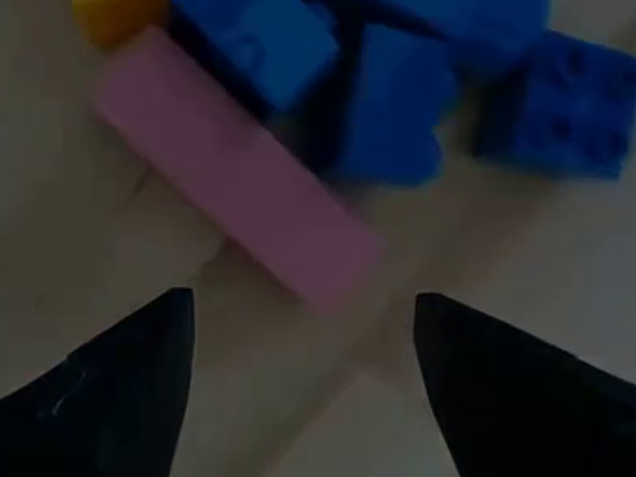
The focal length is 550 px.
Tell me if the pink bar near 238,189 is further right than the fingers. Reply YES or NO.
NO
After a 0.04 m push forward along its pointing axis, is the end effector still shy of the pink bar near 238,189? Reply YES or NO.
NO
